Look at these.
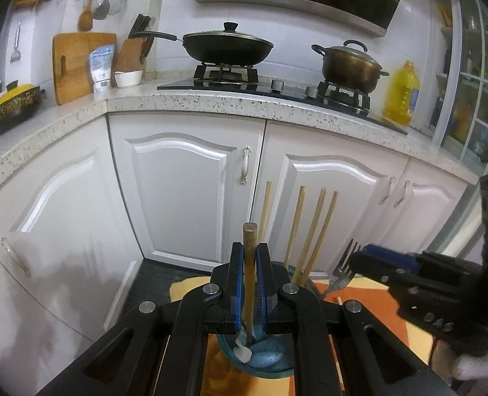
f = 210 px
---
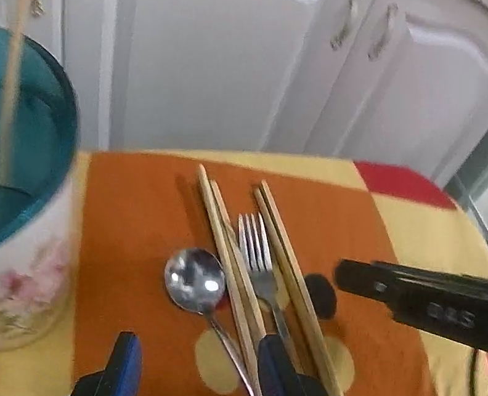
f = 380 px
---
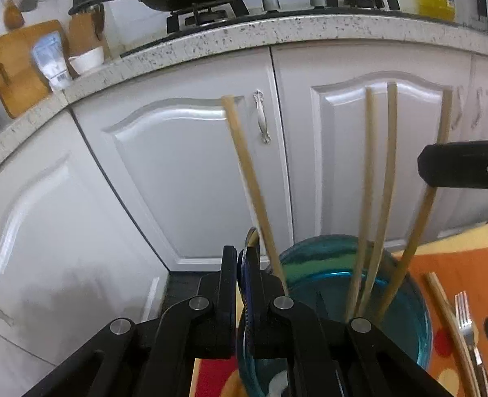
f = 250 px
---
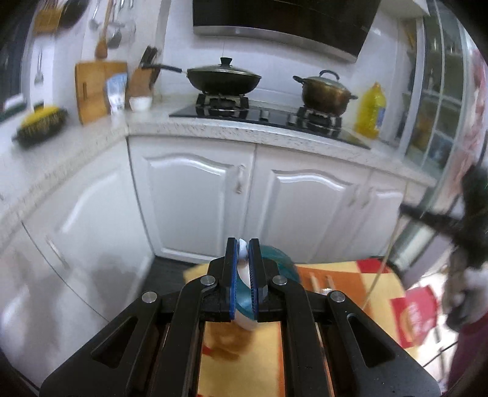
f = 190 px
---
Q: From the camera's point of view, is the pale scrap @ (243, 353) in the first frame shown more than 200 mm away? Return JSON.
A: {"answer": false}
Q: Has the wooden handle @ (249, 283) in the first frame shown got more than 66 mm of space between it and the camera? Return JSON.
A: {"answer": true}
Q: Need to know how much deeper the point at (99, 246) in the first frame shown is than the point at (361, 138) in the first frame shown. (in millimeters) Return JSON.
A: {"answer_mm": 83}
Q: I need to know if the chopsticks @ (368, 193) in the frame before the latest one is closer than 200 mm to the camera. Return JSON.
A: {"answer": false}
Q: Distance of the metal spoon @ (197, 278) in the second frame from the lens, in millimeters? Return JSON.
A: {"answer_mm": 229}
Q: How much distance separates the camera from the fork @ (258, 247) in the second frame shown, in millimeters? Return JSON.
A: {"answer_mm": 273}
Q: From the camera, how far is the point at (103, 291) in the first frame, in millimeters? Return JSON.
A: {"answer_mm": 518}
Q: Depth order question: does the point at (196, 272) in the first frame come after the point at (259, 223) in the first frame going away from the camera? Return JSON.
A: {"answer": true}
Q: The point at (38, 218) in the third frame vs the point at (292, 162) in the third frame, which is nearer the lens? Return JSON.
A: {"answer": "point at (38, 218) in the third frame"}
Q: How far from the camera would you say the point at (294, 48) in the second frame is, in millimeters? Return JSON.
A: {"answer_mm": 568}
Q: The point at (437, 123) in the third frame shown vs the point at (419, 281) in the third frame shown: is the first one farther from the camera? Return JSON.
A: {"answer": true}
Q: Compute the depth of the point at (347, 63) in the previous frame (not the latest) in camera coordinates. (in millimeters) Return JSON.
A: {"answer_mm": 368}
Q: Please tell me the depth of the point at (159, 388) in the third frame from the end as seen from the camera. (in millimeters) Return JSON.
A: {"answer_mm": 191}
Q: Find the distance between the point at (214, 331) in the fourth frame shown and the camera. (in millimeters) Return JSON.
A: {"answer_mm": 297}
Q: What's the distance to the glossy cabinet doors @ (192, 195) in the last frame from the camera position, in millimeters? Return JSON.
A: {"answer_mm": 683}
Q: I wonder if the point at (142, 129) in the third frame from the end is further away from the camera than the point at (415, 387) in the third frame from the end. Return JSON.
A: {"answer": true}
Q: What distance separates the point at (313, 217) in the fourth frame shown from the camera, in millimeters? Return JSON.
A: {"answer_mm": 714}
